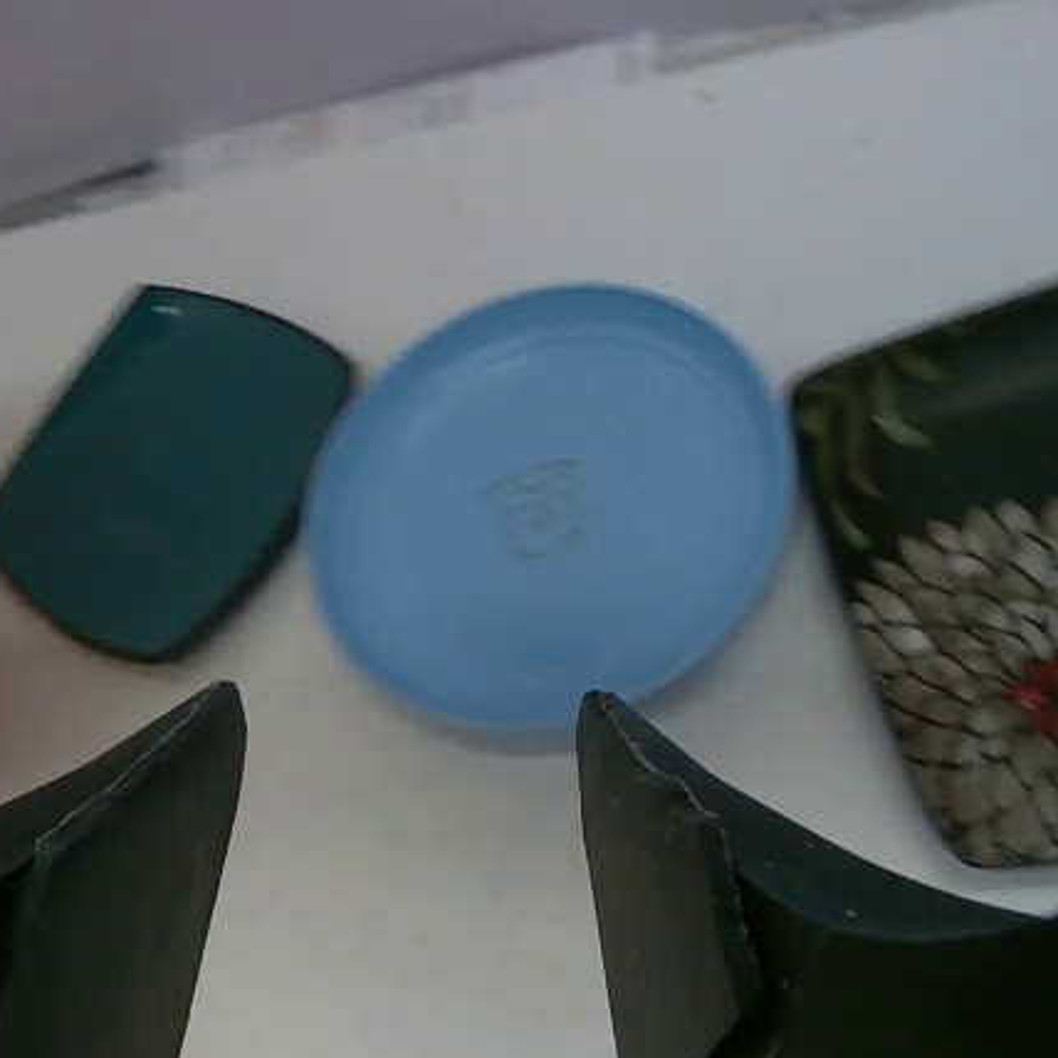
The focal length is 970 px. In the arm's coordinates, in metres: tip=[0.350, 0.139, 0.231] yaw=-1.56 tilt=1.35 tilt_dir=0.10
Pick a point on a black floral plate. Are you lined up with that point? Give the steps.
Black floral plate: at (1022, 468)
Where the gripper would land if it went straight down: (665, 908)
Gap right in the image ~ 0.138 m
Gap up in the image ~ 0.139 m
Image right, in the arm's axes = (cos(yaw), sin(yaw)) = (cos(-1.56), sin(-1.56)) = (0.011, -1.000)
Image up, in the arm's axes = (-sin(yaw), cos(yaw)) = (1.000, 0.011)
Move = gap right * image right + gap up * image up = 0.138 * (0.011, -1.000) + 0.139 * (1.000, 0.011) = (0.141, -0.136) m
Target = tip + move = (0.350, 0.139) + (0.141, -0.136) = (0.491, 0.003) m
Distance to move = sqrt(0.141**2 + (-0.136)**2) = 0.196 m
Lined up (within 0.02 m)? 0.196 >= 0.02, so no
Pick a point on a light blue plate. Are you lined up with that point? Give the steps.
Light blue plate: at (550, 505)
Where the gripper would land if it went straight down: (665, 908)
Gap right in the image ~ -0.032 m
Gap up in the image ~ 0.163 m
Image right, in the arm's axes = (cos(yaw), sin(yaw)) = (cos(-1.56), sin(-1.56)) = (0.011, -1.000)
Image up, in the arm's axes = (-sin(yaw), cos(yaw)) = (1.000, 0.011)
Move = gap right * image right + gap up * image up = -0.032 * (0.011, -1.000) + 0.163 * (1.000, 0.011) = (0.163, 0.034) m
Target = tip + move = (0.350, 0.139) + (0.163, 0.034) = (0.513, 0.173) m
Distance to move = sqrt(0.163**2 + 0.034**2) = 0.167 m
Lined up (within 0.02 m)? 0.167 >= 0.02, so no
